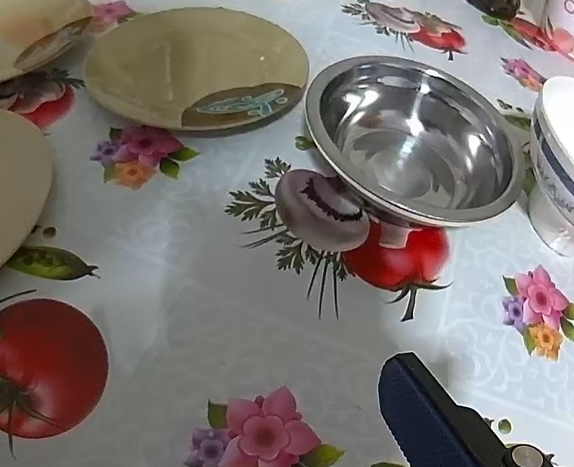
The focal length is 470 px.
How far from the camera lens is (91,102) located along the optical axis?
0.902ft

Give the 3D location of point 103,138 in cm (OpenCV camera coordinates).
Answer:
(-10.8, -5.7, 25.7)

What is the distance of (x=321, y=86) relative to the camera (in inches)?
9.79

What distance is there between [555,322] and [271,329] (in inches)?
6.34

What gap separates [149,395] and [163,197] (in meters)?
0.10

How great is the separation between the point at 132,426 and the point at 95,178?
0.452 feet

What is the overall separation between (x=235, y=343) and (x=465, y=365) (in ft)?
0.36

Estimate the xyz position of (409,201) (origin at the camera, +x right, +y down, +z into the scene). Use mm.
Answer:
(57, -14, 208)

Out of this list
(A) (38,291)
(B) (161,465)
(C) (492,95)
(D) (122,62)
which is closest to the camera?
(B) (161,465)

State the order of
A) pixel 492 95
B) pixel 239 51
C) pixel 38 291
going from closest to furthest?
pixel 38 291
pixel 239 51
pixel 492 95

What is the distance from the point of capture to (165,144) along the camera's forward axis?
0.26m

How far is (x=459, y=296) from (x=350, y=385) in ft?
0.25

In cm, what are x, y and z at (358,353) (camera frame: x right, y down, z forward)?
(3.4, 5.3, 20.3)

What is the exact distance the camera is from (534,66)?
1.291 feet

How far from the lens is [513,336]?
0.717ft

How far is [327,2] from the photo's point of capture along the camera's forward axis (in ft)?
1.28

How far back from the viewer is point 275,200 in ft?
0.81

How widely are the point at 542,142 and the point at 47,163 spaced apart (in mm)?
266

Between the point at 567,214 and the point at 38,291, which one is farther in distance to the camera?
the point at 567,214

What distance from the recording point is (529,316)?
226mm

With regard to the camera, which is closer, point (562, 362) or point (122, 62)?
point (562, 362)

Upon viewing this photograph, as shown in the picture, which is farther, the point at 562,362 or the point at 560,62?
the point at 560,62

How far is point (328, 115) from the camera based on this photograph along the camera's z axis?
25.1 cm
